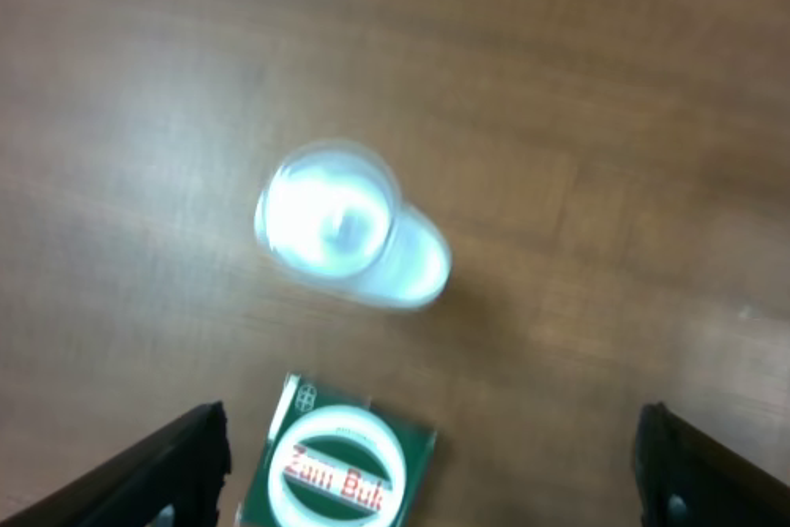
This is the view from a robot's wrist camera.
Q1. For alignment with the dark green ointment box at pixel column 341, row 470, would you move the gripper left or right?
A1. left

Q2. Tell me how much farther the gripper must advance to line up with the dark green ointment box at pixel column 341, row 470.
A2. 0.077m

